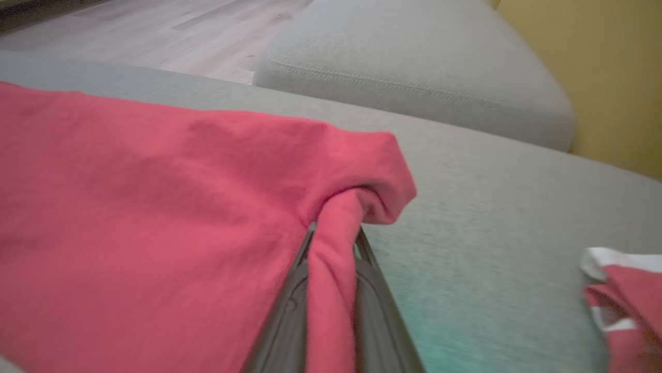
Input: what depth is the spot at pixel [616, 141] at
[A] 71 centimetres
[B] 35 centimetres
[C] 18 centimetres
Output: B
Input: At what distance from the camera does the spot at pixel [523, 19] appear?
[A] 10 centimetres
[B] 75 centimetres
[C] 38 centimetres
[D] 19 centimetres
Output: B
Input: How far away from the viewer does the spot at pixel [480, 92] sit?
[A] 142 centimetres
[B] 38 centimetres
[C] 74 centimetres
[D] 20 centimetres
Output: B
Input: What distance is the spot at pixel [475, 300] from the camera at?
[A] 13 centimetres
[B] 58 centimetres
[C] 27 centimetres
[D] 124 centimetres
Output: A
Input: distance from the spot at pixel [519, 75] to the spot at pixel [523, 19]?
[A] 14 centimetres
[B] 57 centimetres
[C] 28 centimetres
[D] 7 centimetres
Output: B
Input: Range to the spot at pixel [384, 117]?
[A] 49 centimetres
[B] 26 centimetres
[C] 91 centimetres
[D] 172 centimetres
Output: B
